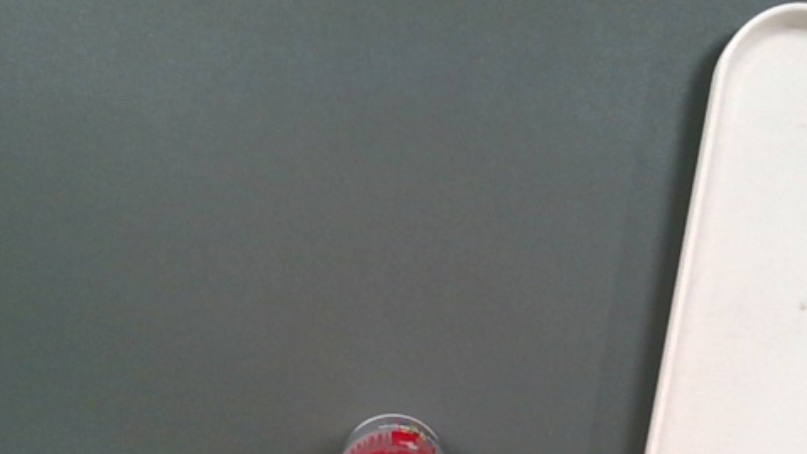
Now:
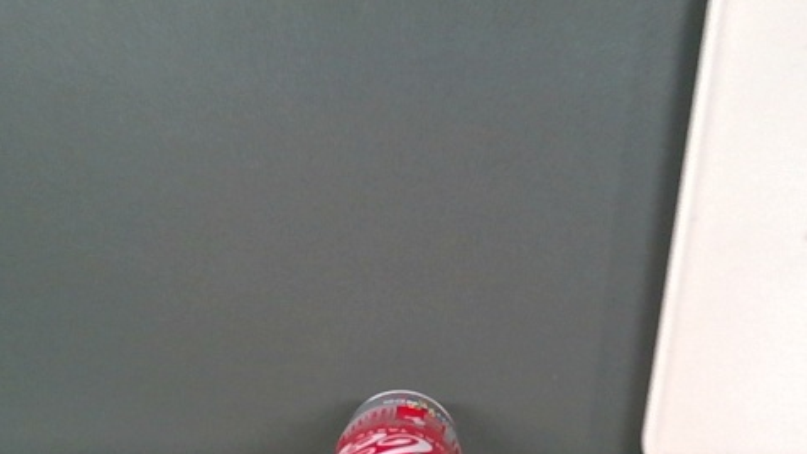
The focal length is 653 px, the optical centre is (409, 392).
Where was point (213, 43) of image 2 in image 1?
[230, 83]
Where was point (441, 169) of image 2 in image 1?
[447, 219]
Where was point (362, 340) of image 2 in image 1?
[358, 384]
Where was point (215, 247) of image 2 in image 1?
[215, 282]
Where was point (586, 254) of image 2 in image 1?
[587, 310]
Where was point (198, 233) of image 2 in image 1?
[199, 267]
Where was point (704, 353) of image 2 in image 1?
[700, 416]
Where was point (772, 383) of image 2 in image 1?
[765, 449]
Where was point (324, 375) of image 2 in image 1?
[317, 418]
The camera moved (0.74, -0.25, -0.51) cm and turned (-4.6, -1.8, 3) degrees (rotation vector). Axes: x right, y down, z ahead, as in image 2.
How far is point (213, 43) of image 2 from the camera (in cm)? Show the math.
In image 1: (230, 83)
Lens distortion: small
Without the rotation = (230, 83) rotated by (4.6, 1.8, -3) degrees = (227, 29)
Disparity in x = 227 − 213 = 14 px
Pixels from centre = 227 − 409 = -182 px
Depth = (focal length × move right − pixels from centre × move ahead) / disparity = (653 × 0.74 − (-182) × (-0.51)) / 14 = (483.22 − 92.82) / 14 = 390.4 / 14 = 27.9 cm
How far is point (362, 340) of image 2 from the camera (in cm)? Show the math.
In image 1: (358, 384)
Lens distortion: small
Without the rotation = (358, 384) rotated by (4.6, 1.8, -3) degrees = (377, 334)
Disparity in x = 377 − 362 = 15 px
Pixels from centre = 377 − 409 = -32 px
Depth = (focal length × move right − pixels from centre × move ahead) / disparity = (653 × 0.74 − (-32) × (-0.51)) / 15 = (483.22 − 16.32) / 15 = 466.9 / 15 = 31.1 cm
